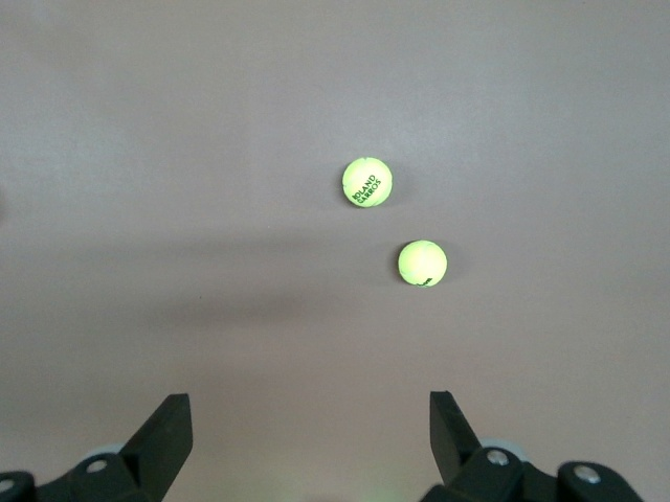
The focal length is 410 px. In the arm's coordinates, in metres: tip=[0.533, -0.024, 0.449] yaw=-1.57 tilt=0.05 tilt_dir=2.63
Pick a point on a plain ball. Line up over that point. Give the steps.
Plain ball: at (421, 261)
Going straight down, the gripper lands at: (334, 243)
Error right in the picture ~ 0.121 m
Error up in the picture ~ -0.019 m
Picture right, in the arm's axes = (cos(yaw), sin(yaw)) = (cos(-1.57), sin(-1.57)) = (0.001, -1.000)
Picture up, in the arm's axes = (-sin(yaw), cos(yaw)) = (1.000, 0.001)
Move = error right * picture right + error up * picture up = 0.121 * (0.001, -1.000) + (-0.019) * (1.000, 0.001) = (-0.019, -0.121) m
New position = tip + move = (0.533, -0.024) + (-0.019, -0.121) = (0.514, -0.145) m
Length of the move = sqrt((-0.019)**2 + (-0.121)**2) = 0.122 m
Already lined up (within 0.02 m)? 0.122 >= 0.02, so no
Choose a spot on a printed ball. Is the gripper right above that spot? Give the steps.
Printed ball: at (369, 183)
Going straight down, the gripper lands at: (334, 243)
Error right in the picture ~ 0.048 m
Error up in the picture ~ 0.089 m
Picture right, in the arm's axes = (cos(yaw), sin(yaw)) = (cos(-1.57), sin(-1.57)) = (0.001, -1.000)
Picture up, in the arm's axes = (-sin(yaw), cos(yaw)) = (1.000, 0.001)
Move = error right * picture right + error up * picture up = 0.048 * (0.001, -1.000) + 0.089 * (1.000, 0.001) = (0.089, -0.048) m
New position = tip + move = (0.533, -0.024) + (0.089, -0.048) = (0.622, -0.072) m
Length of the move = sqrt(0.089**2 + (-0.048)**2) = 0.101 m
Lined up (within 0.02 m)? 0.101 >= 0.02, so no
